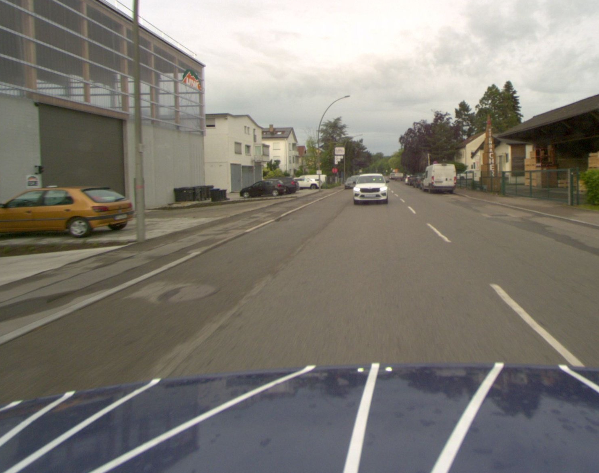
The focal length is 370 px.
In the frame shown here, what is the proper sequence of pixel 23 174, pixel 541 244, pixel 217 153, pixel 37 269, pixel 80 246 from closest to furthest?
pixel 541 244, pixel 37 269, pixel 80 246, pixel 23 174, pixel 217 153

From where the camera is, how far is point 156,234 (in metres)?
12.2

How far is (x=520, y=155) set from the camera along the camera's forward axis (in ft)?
124

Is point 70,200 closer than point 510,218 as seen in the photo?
Yes

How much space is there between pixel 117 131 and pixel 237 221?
15.0 metres

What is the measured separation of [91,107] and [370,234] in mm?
19672

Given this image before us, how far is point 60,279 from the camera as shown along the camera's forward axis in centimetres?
765

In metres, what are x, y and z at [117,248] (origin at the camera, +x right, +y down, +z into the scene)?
(-4.25, 0.19, 10.27)

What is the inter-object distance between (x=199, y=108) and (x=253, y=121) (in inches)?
762

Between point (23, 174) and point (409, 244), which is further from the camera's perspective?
point (23, 174)

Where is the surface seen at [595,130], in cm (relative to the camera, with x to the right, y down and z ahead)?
(2254, -783, 2311)

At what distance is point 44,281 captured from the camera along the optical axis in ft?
24.9

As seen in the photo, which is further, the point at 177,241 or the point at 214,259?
the point at 177,241

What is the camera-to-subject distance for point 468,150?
6553cm

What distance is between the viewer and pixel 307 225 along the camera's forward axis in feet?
43.4

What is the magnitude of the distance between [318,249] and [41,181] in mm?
17303

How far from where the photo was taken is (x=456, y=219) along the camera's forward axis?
1308 centimetres

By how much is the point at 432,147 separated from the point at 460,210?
205ft

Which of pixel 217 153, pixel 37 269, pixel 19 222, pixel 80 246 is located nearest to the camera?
pixel 37 269

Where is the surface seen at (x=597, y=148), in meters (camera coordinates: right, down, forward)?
(30.83, -8.74, 31.60)

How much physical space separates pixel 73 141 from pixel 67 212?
43.6ft

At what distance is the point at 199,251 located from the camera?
9.53 m

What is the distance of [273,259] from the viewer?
808cm
